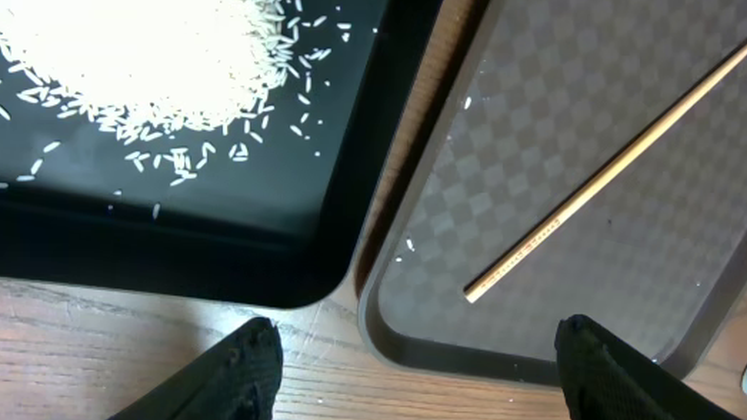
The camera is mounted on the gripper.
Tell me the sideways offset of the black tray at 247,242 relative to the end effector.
8.3 centimeters left
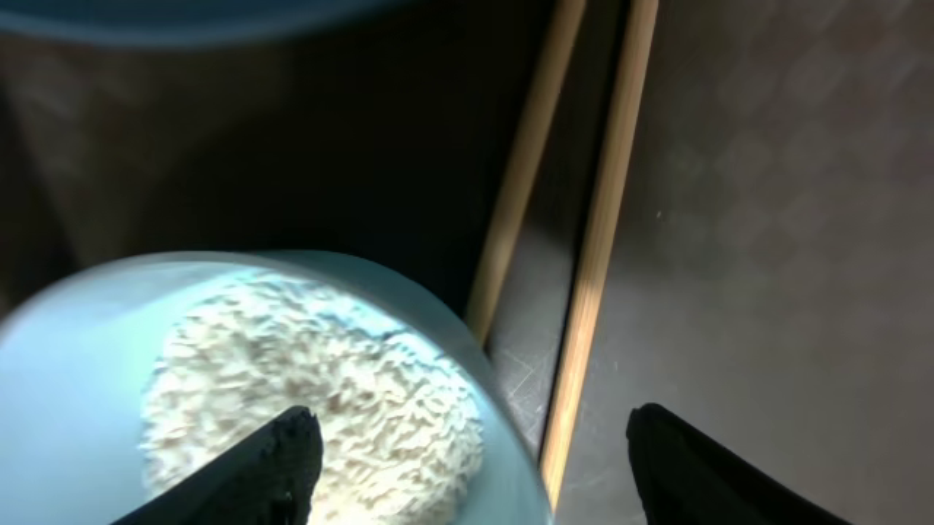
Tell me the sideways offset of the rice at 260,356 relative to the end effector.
5.5 centimeters left
